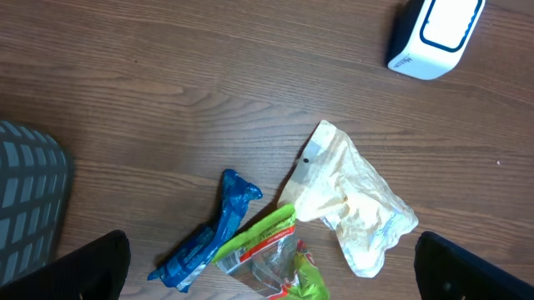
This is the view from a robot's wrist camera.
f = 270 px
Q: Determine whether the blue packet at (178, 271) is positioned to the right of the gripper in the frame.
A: no
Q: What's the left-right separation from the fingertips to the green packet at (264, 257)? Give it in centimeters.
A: left: 0.5 cm
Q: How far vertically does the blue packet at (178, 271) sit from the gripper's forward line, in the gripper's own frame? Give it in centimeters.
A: down: 21.7 cm
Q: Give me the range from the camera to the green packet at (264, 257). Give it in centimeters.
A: about 34.6 cm
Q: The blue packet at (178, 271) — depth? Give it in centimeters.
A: about 34.3 cm
